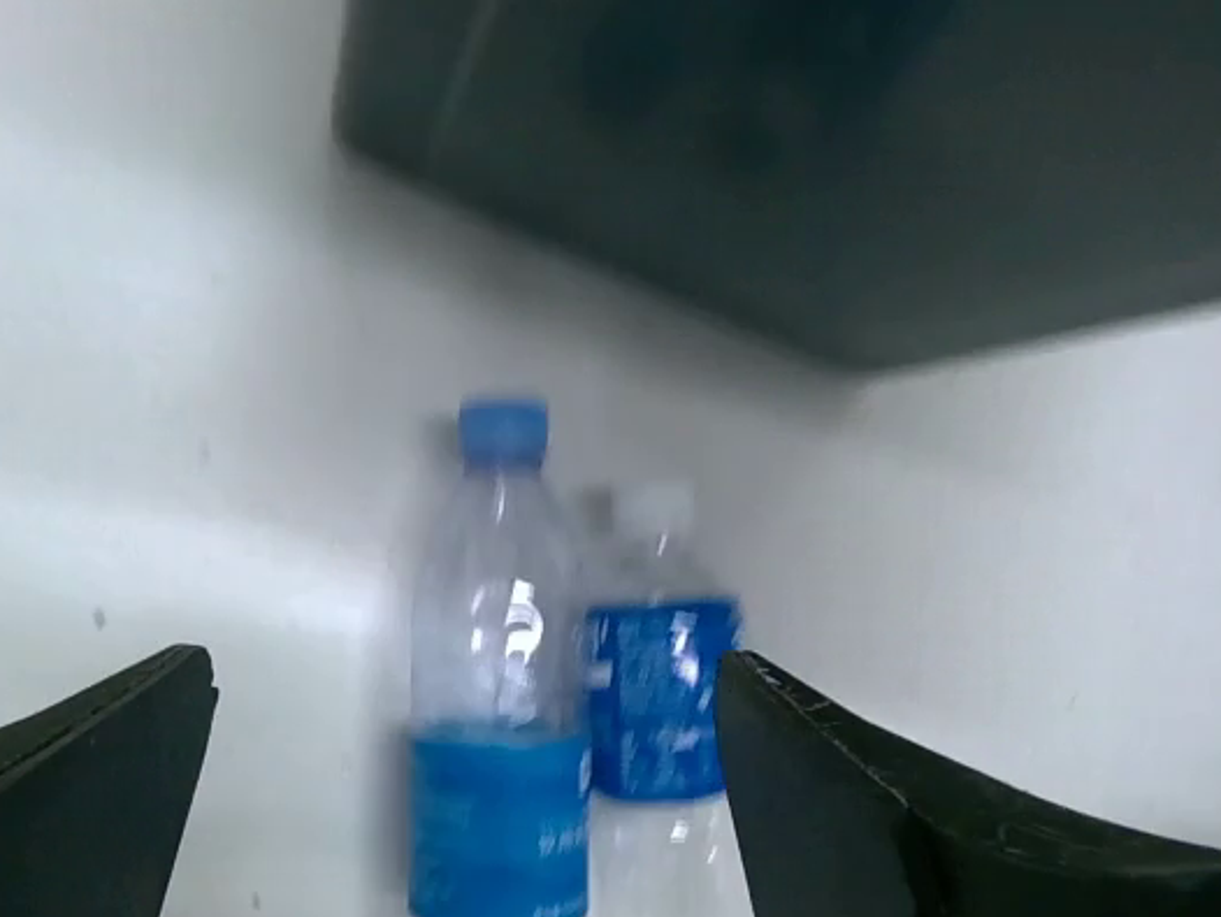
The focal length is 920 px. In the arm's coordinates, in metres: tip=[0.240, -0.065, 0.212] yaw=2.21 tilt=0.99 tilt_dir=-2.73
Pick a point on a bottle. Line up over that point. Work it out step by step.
Bottle: at (500, 744)
Spot straight below the gripper: (304, 642)
Gap right in the picture ≈ 0.056 m
Gap up in the picture ≈ -0.032 m
Picture right, in the arm's axes = (cos(yaw), sin(yaw)) = (cos(2.21), sin(2.21)) = (-0.597, 0.803)
Picture up, in the arm's axes = (-sin(yaw), cos(yaw)) = (-0.803, -0.597)
Move = gap right · picture right + gap up · picture up = 0.056 · (-0.597, 0.803) + (-0.032) · (-0.803, -0.597) = (-0.008, 0.064) m
Target = tip + move = (0.240, -0.065) + (-0.008, 0.064) = (0.232, -0.001) m
Length of the move = √((-0.008)² + 0.064²) = 0.064 m
Lined up before the move (within 0.02 m)? 0.064 ≥ 0.02, so no
